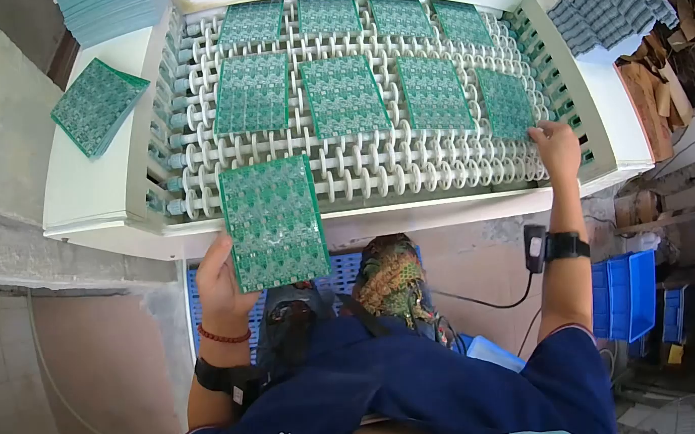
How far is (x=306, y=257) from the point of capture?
0.334 meters

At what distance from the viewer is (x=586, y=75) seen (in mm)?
400

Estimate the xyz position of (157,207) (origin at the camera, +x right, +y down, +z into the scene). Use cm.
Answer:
(-24.8, -1.3, 35.4)

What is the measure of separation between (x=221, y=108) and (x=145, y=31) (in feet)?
0.593

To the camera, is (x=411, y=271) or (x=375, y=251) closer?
(x=411, y=271)

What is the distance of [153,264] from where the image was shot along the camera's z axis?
1.009 m

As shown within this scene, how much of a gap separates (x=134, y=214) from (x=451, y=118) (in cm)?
45.0

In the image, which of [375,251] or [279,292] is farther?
[375,251]

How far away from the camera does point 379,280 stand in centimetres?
67.2

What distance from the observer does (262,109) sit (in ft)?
1.336

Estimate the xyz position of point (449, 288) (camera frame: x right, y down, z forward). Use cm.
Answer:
(46.8, 32.7, 134.5)

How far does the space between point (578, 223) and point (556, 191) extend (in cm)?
5.7

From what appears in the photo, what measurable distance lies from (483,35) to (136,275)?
1212mm

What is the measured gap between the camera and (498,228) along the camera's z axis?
141.1 cm

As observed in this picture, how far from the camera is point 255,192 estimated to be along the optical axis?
338mm

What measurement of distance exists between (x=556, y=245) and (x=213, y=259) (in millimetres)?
447

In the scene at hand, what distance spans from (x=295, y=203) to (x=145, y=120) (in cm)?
23.2

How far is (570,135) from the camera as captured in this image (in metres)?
0.376

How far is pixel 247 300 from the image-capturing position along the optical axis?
1.118 feet

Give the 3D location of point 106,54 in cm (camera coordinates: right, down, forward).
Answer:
(-36.2, -25.2, 31.8)
